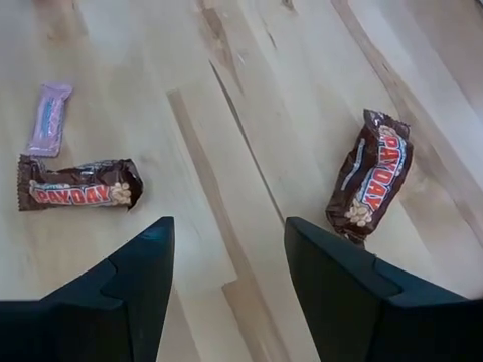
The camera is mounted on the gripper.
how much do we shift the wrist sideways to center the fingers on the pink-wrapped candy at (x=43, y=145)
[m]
left by 0.140

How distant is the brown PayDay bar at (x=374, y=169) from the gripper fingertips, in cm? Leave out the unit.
15.0

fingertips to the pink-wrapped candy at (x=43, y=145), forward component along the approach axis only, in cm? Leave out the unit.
15.3

